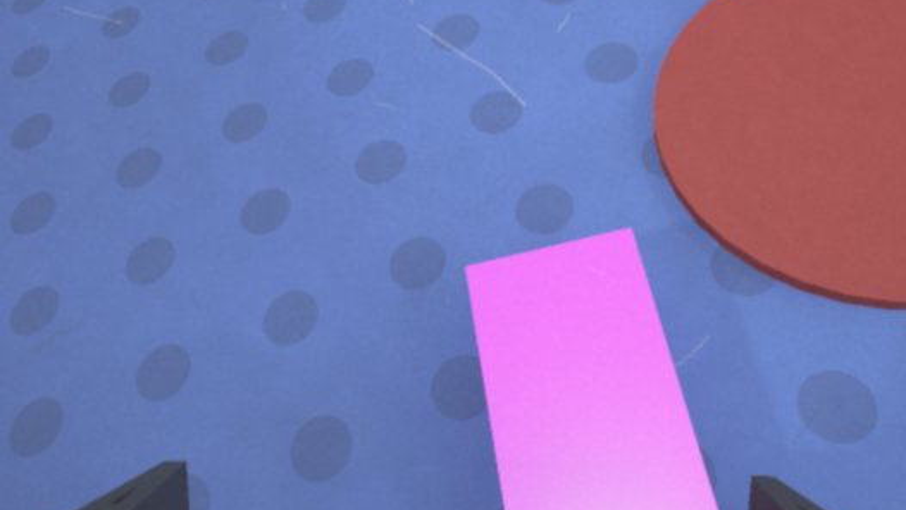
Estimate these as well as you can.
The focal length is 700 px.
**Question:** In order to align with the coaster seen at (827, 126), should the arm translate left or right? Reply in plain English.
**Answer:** That's right.

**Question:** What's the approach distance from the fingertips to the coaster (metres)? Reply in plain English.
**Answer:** Estimated 0.045 meters.

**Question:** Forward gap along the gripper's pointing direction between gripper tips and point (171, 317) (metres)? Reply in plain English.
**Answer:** Around 0.051 meters to go.

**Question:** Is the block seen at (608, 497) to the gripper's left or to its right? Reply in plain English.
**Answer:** Should be right.

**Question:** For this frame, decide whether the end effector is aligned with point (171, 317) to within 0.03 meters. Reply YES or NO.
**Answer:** NO

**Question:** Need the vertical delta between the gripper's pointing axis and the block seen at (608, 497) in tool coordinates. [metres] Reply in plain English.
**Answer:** Shift 0.003 meters up to line up.

